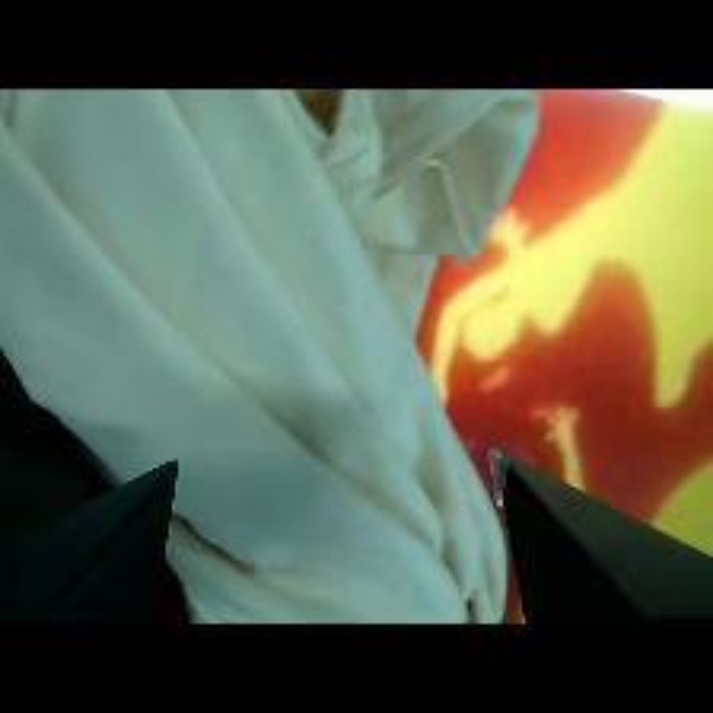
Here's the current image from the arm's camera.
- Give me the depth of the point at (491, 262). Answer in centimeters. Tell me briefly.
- It's roughly 31.9 cm from the lens.
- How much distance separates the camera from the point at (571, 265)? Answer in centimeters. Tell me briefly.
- It's about 31.9 cm away.
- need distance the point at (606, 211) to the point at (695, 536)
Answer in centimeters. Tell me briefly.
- Somewhere around 16.2 cm.
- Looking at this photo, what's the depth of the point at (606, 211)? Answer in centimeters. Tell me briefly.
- That's 31.1 cm.
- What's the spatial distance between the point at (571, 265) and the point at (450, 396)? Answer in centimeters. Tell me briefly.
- The distance is about 7.5 cm.
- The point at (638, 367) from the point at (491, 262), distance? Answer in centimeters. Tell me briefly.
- Approximately 8.1 cm.
